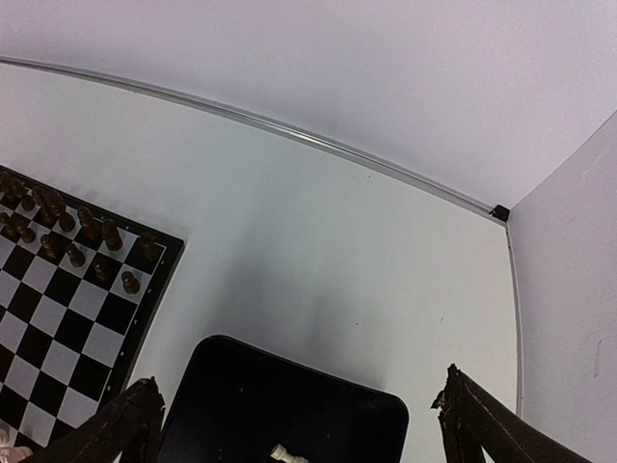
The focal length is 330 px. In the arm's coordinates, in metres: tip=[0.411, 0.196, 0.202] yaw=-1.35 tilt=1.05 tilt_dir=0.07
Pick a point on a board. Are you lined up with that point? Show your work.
Board: at (73, 332)
Spot straight below the gripper: (242, 412)
Gap right in the picture ≈ -0.160 m
Gap up in the picture ≈ 0.049 m
Picture right, in the arm's axes = (cos(yaw), sin(yaw)) = (cos(-1.35), sin(-1.35)) = (0.219, -0.976)
Picture up, in the arm's axes = (-sin(yaw), cos(yaw)) = (0.976, 0.219)
Move = gap right × picture right + gap up × picture up = -0.160 × (0.219, -0.976) + 0.049 × (0.976, 0.219) = (0.013, 0.167) m
New position = tip + move = (0.411, 0.196) + (0.013, 0.167) = (0.424, 0.363) m
Distance to move = √(0.013² + 0.167²) = 0.168 m
Lined up (within 0.02 m)? 0.168 ≥ 0.02, so no
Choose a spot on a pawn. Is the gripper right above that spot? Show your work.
Pawn: at (129, 282)
Spot straight below the gripper: (242, 412)
Gap right in the picture ≈ -0.109 m
Gap up in the picture ≈ 0.097 m
Picture right, in the arm's axes = (cos(yaw), sin(yaw)) = (cos(-1.35), sin(-1.35)) = (0.219, -0.976)
Picture up, in the arm's axes = (-sin(yaw), cos(yaw)) = (0.976, 0.219)
Move = gap right × picture right + gap up × picture up = -0.109 × (0.219, -0.976) + 0.097 × (0.976, 0.219) = (0.071, 0.128) m
New position = tip + move = (0.411, 0.196) + (0.071, 0.128) = (0.482, 0.324) m
Distance to move = √(0.071² + 0.128²) = 0.146 m
Lined up (within 0.02 m)? 0.146 ≥ 0.02, so no
